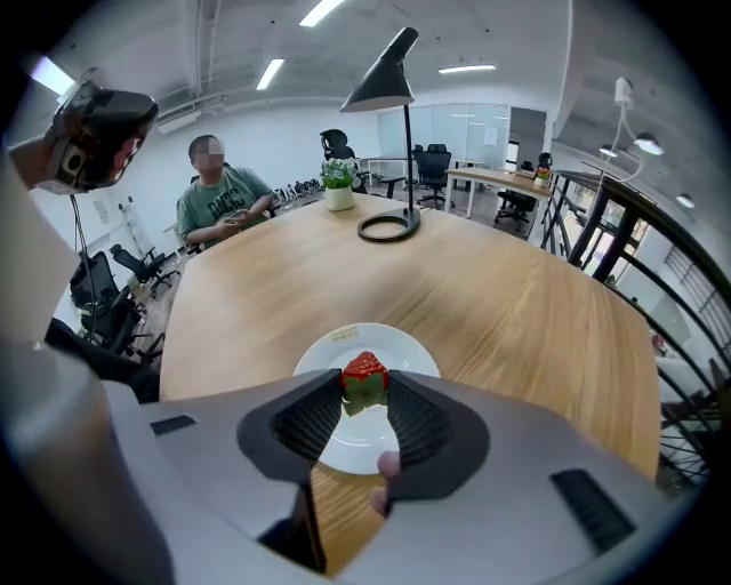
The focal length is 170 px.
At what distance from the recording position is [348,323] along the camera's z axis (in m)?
0.23

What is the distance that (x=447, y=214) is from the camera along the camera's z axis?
0.49 m

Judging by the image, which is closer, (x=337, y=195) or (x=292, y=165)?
(x=337, y=195)

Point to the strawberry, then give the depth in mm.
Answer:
[363, 371], 111 mm

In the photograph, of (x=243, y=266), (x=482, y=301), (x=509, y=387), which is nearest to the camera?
(x=509, y=387)

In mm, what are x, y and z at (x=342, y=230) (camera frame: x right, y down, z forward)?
(-66, -159, 454)

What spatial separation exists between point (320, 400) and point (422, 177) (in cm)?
358.0

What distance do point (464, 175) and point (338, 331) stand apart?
188.0 centimetres

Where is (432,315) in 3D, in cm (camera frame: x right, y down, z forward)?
(8.9, 3.7, 22.1)

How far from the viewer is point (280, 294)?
0.28 m

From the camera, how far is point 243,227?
865mm

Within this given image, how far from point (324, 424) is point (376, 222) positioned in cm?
47.1

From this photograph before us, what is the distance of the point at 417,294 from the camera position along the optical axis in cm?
25.3

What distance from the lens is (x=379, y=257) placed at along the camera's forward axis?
0.34 m

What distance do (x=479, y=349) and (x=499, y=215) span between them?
301.9 centimetres

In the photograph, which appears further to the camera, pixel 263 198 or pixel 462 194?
pixel 462 194

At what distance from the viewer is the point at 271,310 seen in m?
0.26

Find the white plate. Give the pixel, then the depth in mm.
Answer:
[402,351], 182 mm

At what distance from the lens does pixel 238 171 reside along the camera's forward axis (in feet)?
2.56
